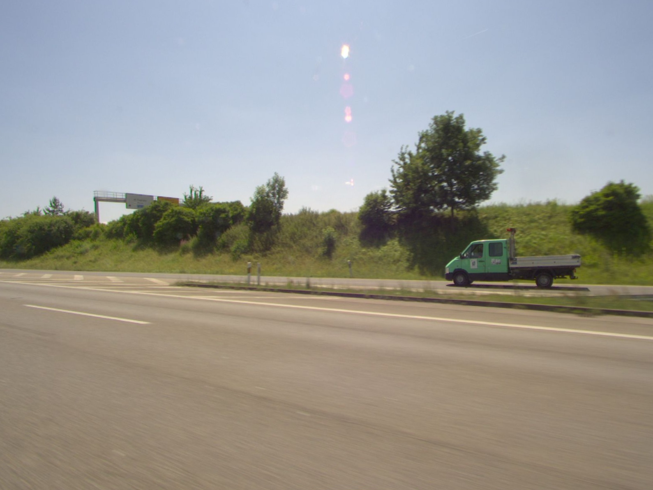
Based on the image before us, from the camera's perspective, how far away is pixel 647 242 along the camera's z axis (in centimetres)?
2158

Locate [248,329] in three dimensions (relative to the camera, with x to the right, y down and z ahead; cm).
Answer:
(-153, 161, 807)

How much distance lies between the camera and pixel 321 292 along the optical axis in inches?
579

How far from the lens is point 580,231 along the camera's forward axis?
2453 centimetres

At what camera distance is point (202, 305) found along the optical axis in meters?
11.7

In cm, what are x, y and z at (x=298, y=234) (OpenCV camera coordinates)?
(-232, -90, 3512)

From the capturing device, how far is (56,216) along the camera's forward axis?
187 feet

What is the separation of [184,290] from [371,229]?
19435 mm

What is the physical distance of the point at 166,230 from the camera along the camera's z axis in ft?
148

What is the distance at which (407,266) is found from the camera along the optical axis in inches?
1067

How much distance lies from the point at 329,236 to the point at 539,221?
1547 centimetres

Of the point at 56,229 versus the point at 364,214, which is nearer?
the point at 364,214

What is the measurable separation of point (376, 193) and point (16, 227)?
52186mm

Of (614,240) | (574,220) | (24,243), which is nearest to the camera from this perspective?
(614,240)

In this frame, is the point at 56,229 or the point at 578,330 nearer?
the point at 578,330

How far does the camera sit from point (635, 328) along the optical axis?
7.94m

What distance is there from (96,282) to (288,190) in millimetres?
21029

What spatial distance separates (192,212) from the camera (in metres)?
44.8

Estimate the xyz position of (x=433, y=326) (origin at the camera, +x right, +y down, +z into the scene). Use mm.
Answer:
(2249, 1640, 8313)

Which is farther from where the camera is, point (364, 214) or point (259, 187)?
point (259, 187)

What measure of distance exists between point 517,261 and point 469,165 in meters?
10.7

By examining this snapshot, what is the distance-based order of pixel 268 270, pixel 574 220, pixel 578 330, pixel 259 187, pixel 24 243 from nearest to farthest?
pixel 578 330, pixel 574 220, pixel 268 270, pixel 259 187, pixel 24 243

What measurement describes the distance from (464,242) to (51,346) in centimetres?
2506
